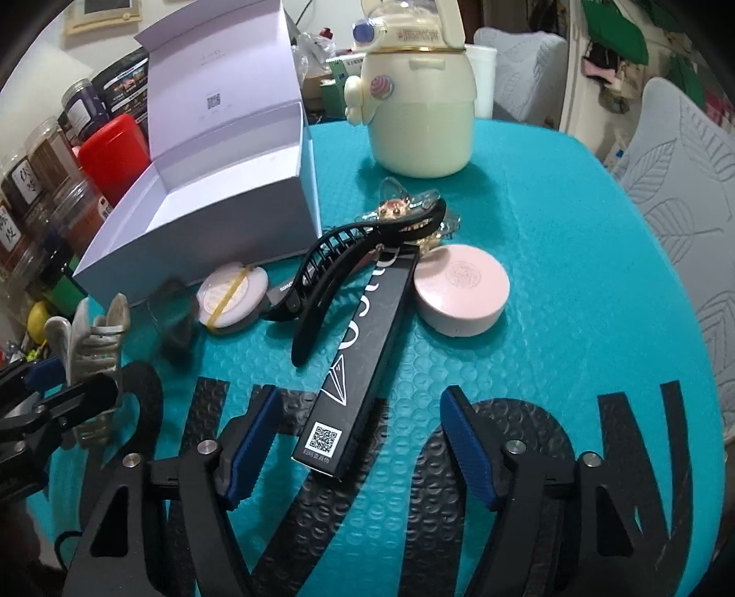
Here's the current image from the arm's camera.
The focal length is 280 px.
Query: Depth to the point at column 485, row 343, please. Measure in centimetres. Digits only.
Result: 13.3
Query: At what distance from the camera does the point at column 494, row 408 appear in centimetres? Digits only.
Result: 11.5
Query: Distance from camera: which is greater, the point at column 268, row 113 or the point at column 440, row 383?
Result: point at column 268, row 113
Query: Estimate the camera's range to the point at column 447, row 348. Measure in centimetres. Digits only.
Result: 13.5
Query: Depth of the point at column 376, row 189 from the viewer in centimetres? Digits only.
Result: 22.1
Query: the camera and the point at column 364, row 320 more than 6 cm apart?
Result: yes
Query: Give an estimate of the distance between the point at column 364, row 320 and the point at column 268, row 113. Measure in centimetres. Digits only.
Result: 30.4
